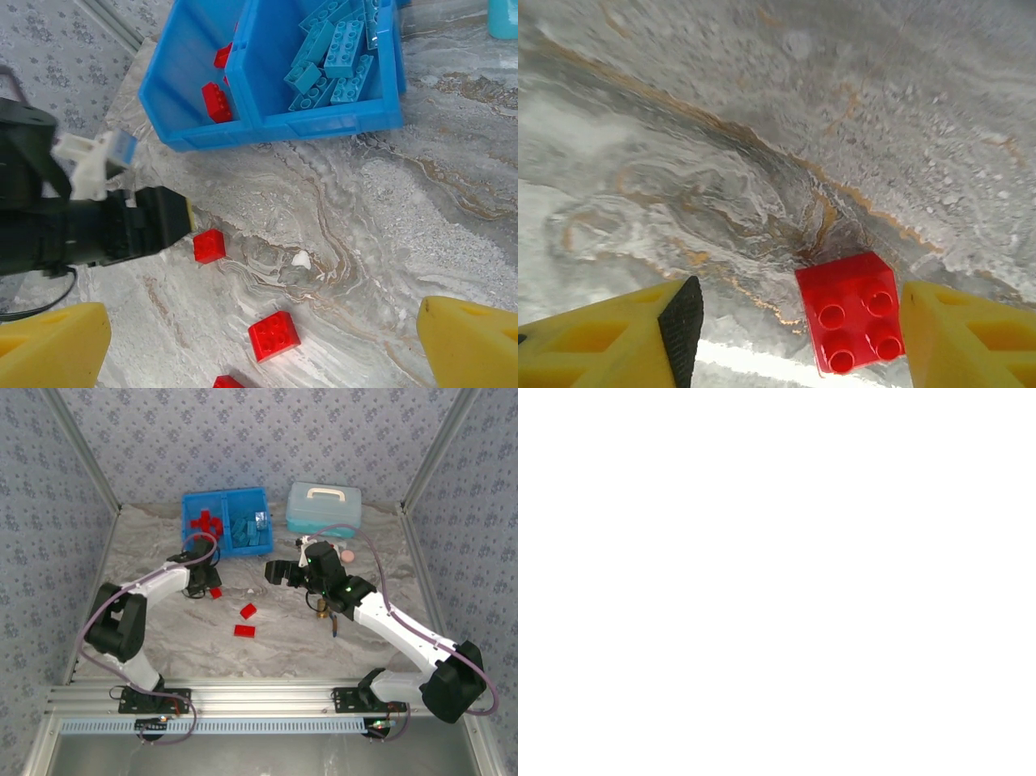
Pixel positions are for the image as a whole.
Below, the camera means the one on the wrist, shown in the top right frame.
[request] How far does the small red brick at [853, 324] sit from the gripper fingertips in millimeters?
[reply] The Euclidean distance from the gripper fingertips to the small red brick at [853, 324] is 41 millimetres.
